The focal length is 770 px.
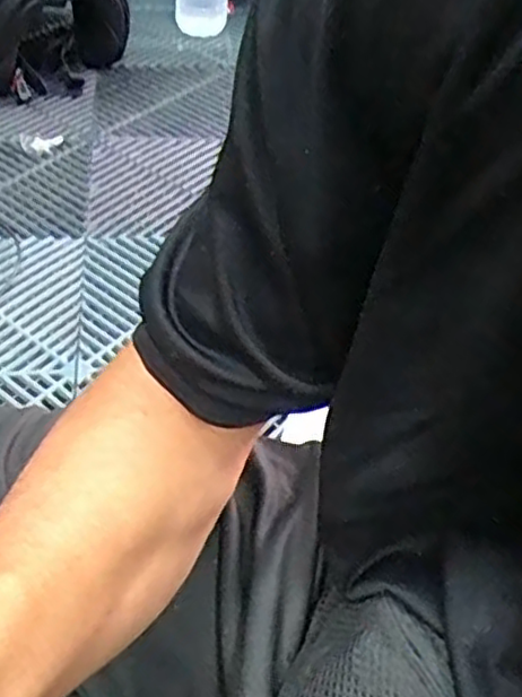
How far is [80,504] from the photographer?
0.990ft

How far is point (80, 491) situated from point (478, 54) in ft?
0.694

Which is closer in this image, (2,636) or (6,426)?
(2,636)

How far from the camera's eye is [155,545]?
0.321 m

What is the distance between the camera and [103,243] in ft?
2.717

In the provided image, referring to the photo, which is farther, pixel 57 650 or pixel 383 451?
pixel 383 451

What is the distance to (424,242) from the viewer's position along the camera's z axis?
258 mm

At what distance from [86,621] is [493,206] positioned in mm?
204

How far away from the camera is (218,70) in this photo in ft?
3.629

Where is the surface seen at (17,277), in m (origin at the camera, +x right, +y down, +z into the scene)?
(-0.249, -0.072, 0.775)

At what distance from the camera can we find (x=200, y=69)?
3.610 ft

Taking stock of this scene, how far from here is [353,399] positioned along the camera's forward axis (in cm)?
30.0

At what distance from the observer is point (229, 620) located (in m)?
0.406

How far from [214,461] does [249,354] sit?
6.3 centimetres

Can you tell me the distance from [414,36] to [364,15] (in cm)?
2.0

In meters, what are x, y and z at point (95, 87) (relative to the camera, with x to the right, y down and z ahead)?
(-0.222, -0.349, 1.023)

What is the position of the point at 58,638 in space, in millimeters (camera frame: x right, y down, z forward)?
(-72, 104, 271)

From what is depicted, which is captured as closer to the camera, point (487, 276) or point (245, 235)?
point (487, 276)

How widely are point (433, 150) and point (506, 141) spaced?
2.2cm

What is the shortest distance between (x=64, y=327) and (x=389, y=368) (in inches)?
20.06

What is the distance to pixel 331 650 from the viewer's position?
1.153ft

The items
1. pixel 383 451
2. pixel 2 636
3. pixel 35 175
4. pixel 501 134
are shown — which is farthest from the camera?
pixel 35 175

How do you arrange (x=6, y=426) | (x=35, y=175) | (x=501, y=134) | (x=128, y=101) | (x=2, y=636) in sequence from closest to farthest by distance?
(x=501, y=134), (x=2, y=636), (x=6, y=426), (x=35, y=175), (x=128, y=101)
